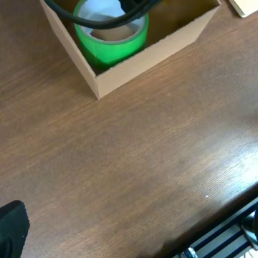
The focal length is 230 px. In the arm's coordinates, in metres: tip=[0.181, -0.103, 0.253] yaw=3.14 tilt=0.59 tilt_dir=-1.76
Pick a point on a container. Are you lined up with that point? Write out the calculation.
Container: at (150, 53)
Going straight down, the gripper lands at: (121, 172)
Offset right in the picture ~ 0.034 m
Offset up in the picture ~ 0.160 m
Picture right, in the arm's axes = (cos(yaw), sin(yaw)) = (cos(3.14), sin(3.14)) = (-1.000, 0.002)
Picture up, in the arm's axes = (-sin(yaw), cos(yaw)) = (-0.002, -1.000)
Move = offset right * picture right + offset up * picture up = 0.034 * (-1.000, 0.002) + 0.160 * (-0.002, -1.000) = (-0.034, -0.160) m
Goal = tip + move = (0.181, -0.103) + (-0.034, -0.160) = (0.147, -0.263) m
Length of the move = sqrt((-0.034)**2 + (-0.160)**2) = 0.164 m
Lined up (within 0.02 m)? 0.164 >= 0.02, so no
